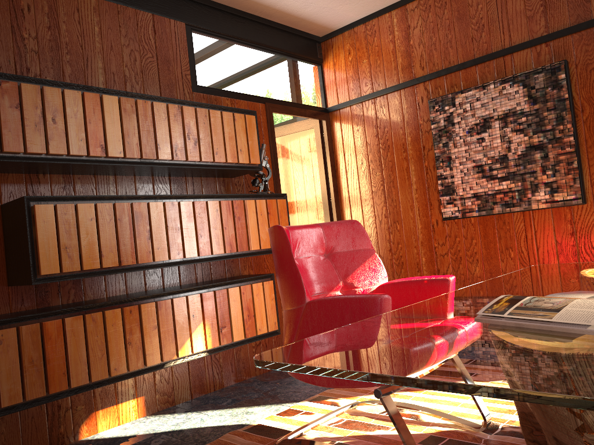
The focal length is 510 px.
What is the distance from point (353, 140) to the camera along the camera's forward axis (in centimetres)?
421

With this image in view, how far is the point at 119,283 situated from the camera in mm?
2838

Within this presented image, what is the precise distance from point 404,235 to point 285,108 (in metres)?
1.34

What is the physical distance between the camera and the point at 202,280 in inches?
128

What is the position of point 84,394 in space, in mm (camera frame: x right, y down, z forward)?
(-1089, 881, 2635)

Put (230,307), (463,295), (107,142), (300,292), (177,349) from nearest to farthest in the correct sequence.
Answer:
(463,295), (300,292), (107,142), (177,349), (230,307)

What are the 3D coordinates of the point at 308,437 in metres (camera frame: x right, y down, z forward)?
(0.05, 0.96, 2.29)

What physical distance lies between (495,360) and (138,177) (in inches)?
98.7

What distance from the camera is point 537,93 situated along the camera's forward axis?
3.16 meters

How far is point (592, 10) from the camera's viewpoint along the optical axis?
300cm

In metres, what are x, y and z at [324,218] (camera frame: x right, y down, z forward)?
(0.23, -0.03, 4.36)

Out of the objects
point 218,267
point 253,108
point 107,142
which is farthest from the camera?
point 253,108

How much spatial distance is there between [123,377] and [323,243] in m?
1.17

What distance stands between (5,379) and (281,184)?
2.89 m

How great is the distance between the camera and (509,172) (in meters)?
3.32

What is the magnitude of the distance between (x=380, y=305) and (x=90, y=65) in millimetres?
2120

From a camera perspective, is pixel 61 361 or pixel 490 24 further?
pixel 490 24

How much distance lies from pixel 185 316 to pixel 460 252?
1975 millimetres

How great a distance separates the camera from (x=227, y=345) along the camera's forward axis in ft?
9.76

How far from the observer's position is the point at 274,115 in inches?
1085

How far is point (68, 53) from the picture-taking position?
276 centimetres

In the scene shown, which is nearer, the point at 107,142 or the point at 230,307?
the point at 107,142
